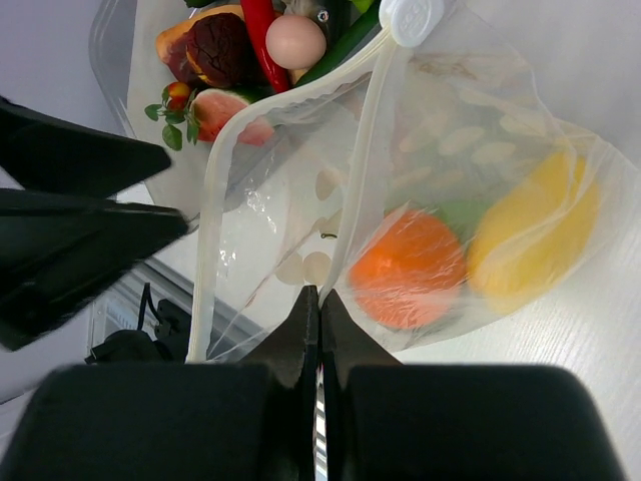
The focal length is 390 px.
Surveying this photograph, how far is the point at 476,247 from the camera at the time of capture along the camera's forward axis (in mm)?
261

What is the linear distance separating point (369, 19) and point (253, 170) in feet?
0.700

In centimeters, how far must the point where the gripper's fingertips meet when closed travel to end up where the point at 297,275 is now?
30.9

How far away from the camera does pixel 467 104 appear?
309 millimetres

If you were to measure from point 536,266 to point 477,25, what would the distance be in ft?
0.674

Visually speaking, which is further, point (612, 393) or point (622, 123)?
point (612, 393)

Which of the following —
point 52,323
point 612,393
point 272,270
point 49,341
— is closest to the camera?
point 52,323

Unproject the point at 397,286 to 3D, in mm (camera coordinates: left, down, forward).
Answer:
(-49, 28, 263)

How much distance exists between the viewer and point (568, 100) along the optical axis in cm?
29.6

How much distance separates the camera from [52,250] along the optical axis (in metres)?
0.159

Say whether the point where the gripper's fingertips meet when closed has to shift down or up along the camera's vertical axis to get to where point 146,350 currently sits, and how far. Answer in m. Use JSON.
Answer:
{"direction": "down", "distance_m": 0.110}

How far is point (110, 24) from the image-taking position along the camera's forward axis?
1.621 ft

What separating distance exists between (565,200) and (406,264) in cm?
11.3

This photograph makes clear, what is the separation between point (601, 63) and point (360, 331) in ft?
1.008

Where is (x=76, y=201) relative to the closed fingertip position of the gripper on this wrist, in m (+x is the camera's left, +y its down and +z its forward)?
(0.100, -0.037, 0.010)

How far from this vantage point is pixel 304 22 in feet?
1.133

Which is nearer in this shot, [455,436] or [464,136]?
[455,436]

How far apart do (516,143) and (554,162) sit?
3.3cm

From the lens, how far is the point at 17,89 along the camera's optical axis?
1.761 ft

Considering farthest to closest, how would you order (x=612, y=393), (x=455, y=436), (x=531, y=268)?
(x=612, y=393), (x=531, y=268), (x=455, y=436)

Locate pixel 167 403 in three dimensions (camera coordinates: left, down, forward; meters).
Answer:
(0.013, 0.013, 0.032)

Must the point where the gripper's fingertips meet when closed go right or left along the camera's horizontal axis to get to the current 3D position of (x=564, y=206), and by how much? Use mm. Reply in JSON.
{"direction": "right", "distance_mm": 159}

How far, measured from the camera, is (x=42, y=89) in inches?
22.04

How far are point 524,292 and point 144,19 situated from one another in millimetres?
601

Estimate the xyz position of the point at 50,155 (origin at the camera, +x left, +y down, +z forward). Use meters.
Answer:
(0.149, -0.048, 0.211)

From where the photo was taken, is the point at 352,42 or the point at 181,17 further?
the point at 181,17

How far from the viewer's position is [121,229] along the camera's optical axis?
16.9 cm
